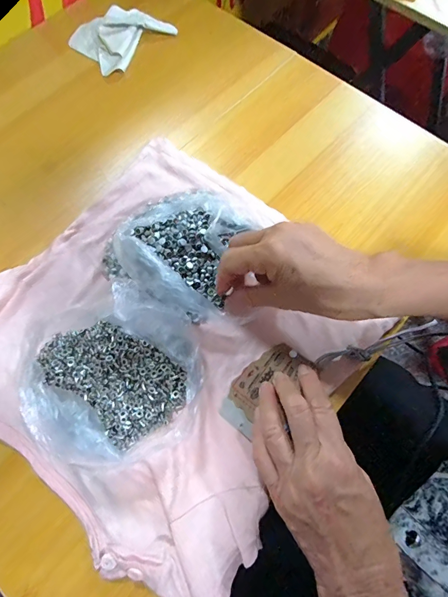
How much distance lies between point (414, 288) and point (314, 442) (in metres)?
0.129

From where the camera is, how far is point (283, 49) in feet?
1.428

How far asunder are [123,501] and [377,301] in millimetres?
246

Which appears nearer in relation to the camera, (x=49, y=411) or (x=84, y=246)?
(x=49, y=411)

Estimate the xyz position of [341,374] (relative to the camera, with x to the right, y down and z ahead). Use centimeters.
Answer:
(10.5, 6.8, 30.3)

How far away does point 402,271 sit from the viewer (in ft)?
0.801

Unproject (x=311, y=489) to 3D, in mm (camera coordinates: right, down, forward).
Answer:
(57, 125, 222)

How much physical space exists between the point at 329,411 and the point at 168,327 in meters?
0.147

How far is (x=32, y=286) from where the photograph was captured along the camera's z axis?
1.058 ft

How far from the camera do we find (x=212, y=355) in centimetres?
30.7

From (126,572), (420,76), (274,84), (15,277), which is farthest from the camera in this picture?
(420,76)

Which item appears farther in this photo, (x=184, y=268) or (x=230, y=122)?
(x=230, y=122)

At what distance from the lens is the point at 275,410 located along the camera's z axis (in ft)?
0.854

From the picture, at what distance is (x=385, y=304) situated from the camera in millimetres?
244

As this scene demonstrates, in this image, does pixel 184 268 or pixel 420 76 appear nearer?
pixel 184 268

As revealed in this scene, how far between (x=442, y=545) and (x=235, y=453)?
157 mm

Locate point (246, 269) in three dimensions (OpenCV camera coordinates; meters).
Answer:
(0.018, -0.023, 0.268)

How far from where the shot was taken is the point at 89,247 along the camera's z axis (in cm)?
33.8

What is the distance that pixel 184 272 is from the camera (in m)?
0.316

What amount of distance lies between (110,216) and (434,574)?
398mm

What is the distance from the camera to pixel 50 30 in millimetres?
474

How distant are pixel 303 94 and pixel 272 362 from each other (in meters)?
0.357

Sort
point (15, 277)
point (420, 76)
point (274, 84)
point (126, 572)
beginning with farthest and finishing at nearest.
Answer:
point (420, 76) → point (274, 84) → point (15, 277) → point (126, 572)
